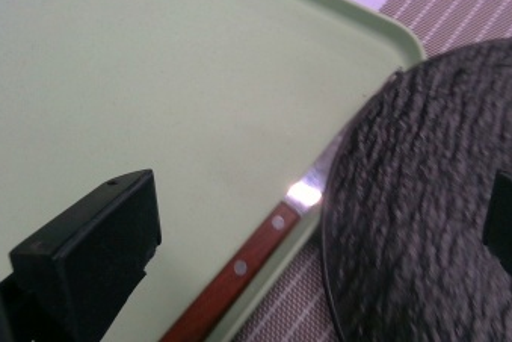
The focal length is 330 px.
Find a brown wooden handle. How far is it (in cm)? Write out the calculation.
Position in the image: (200, 318)
Edge pixels: (222, 270), (243, 288)
Apparent span = sqrt((243 - 222)^2 + (288 - 270)^2) = 28 px
Real span: about 1.3 cm
Depth = focal length * real span / apparent span = 330 * 1.3 / 28 = 15.3 cm
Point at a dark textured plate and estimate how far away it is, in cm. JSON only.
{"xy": [500, 105], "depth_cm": 16.7}
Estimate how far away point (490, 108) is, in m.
0.167
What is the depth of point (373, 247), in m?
0.145
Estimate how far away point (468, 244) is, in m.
0.147
